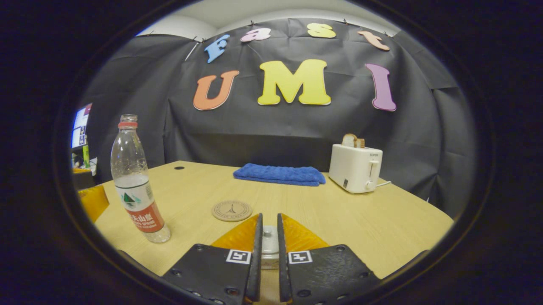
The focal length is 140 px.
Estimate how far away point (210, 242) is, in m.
0.182
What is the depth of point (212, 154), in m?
0.813
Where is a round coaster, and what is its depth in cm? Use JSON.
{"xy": [230, 210], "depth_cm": 29.3}
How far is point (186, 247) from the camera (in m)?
0.153
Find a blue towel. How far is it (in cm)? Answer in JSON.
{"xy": [300, 176], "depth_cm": 54.5}
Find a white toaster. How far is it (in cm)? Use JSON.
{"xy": [355, 162], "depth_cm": 38.3}
